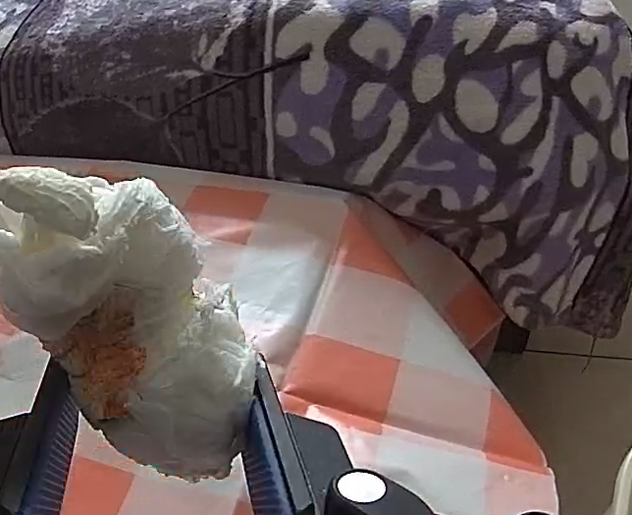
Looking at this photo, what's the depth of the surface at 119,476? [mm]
279mm, roughly.
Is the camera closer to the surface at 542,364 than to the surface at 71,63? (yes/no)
no
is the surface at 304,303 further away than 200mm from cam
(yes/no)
yes
